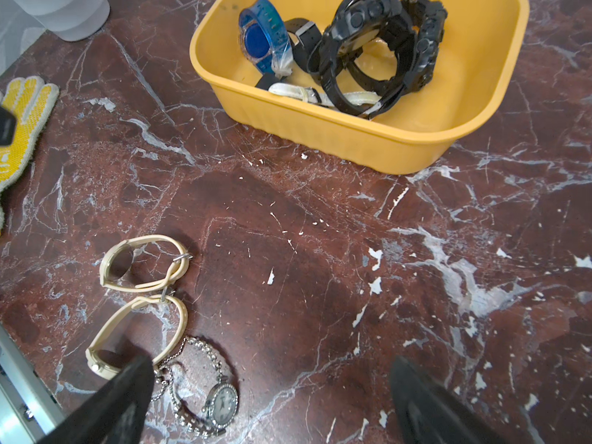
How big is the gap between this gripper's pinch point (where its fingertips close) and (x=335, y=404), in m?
0.115

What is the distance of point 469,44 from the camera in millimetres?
242

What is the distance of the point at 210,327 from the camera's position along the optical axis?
20.1cm

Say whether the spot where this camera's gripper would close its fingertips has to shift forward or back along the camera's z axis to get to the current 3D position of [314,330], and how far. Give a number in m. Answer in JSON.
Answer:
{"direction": "forward", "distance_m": 0.102}

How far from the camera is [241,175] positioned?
0.246 meters

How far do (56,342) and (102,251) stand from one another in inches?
3.25

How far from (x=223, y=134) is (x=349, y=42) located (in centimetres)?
14.2

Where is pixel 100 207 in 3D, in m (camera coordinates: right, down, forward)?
(-0.210, -0.015, 0.247)

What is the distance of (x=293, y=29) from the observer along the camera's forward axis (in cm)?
25.3

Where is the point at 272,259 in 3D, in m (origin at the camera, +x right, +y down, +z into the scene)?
(-0.022, 0.031, 0.216)

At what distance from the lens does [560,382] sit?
7.03 inches

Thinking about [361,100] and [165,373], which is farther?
[361,100]

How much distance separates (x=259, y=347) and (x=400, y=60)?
256 mm

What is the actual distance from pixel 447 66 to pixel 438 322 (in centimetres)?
22.1

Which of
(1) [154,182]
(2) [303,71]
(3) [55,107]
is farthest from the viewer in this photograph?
(3) [55,107]

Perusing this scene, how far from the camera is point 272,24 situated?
219mm

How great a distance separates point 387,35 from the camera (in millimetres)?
233

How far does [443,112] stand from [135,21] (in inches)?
16.62

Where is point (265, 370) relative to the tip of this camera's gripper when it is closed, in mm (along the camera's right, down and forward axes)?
(-15, 54, 94)

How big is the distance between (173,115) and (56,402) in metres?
0.280

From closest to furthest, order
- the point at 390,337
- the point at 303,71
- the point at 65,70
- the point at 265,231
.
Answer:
the point at 390,337 → the point at 265,231 → the point at 303,71 → the point at 65,70

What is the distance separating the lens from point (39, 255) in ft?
0.768

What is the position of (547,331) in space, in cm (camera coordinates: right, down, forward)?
(16.8, 6.9, 18.8)

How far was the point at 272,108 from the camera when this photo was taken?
20.6 cm

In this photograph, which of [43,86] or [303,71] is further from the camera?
[43,86]

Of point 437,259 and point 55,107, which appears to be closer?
point 437,259

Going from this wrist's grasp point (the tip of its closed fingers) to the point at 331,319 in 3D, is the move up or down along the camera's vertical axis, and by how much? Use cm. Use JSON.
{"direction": "down", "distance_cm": 1.9}
